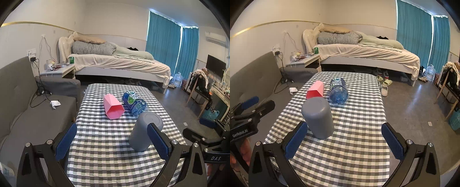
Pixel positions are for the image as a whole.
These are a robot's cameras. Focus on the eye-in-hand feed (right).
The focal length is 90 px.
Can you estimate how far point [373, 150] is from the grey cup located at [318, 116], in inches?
6.5 in
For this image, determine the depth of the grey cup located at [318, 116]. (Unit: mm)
174 mm
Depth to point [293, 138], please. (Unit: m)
0.069 m
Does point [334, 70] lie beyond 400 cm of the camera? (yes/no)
no
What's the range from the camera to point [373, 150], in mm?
192 mm
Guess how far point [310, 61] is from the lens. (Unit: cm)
116.8 cm
